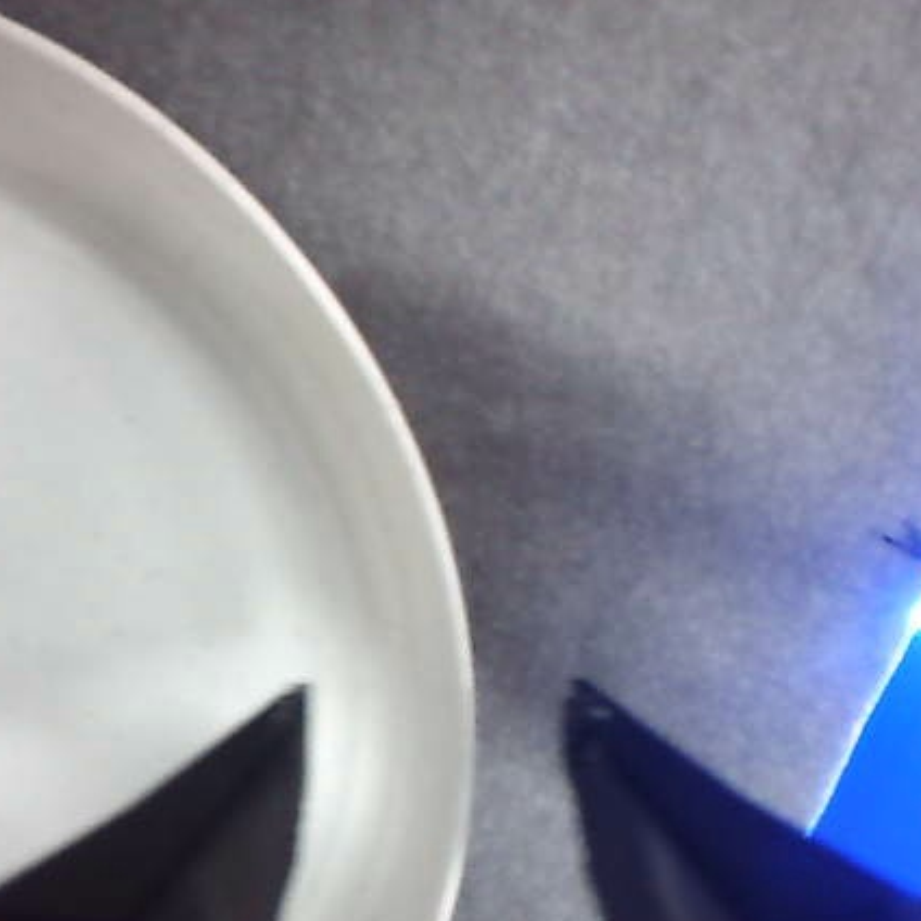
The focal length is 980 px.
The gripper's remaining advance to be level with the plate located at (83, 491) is 2.9 cm.
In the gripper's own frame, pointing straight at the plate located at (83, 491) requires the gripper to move up.
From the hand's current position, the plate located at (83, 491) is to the left.
